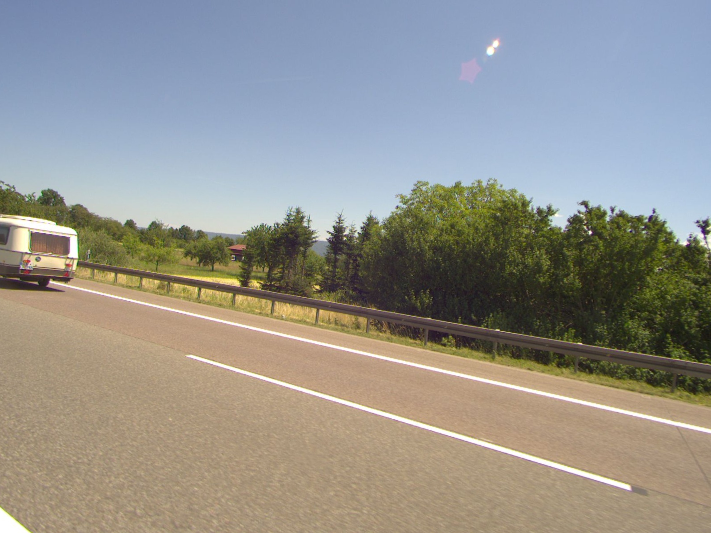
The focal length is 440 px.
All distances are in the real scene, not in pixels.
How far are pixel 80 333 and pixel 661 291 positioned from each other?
15602 millimetres

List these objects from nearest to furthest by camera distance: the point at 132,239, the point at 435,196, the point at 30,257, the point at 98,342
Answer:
the point at 98,342 < the point at 30,257 < the point at 435,196 < the point at 132,239

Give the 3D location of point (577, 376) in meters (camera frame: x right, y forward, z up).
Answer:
(5.31, 10.55, -2.54)

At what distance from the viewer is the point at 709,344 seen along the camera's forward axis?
516 inches

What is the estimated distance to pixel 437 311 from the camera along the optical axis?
15.9 meters

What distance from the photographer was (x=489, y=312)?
50.5 feet

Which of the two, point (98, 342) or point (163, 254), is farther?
point (163, 254)

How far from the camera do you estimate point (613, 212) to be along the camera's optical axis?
15529 millimetres

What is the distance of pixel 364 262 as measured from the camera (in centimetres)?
1759

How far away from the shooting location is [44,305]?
10.5 m

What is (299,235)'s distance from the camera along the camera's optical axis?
3210cm

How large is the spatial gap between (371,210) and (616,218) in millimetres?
32713

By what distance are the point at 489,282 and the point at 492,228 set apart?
224cm

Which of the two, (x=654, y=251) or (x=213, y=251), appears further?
(x=213, y=251)

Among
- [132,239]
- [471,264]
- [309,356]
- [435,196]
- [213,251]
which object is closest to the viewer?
[309,356]

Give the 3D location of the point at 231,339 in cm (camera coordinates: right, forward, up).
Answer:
(-266, 934, -152)

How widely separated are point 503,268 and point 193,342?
432 inches

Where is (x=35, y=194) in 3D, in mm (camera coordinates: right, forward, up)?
(-42439, 57363, 9222)

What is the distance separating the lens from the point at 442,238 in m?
16.3

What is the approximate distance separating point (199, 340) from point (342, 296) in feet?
96.4

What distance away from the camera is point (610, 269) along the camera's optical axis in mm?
14586

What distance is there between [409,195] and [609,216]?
26244mm

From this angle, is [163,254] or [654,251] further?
[163,254]
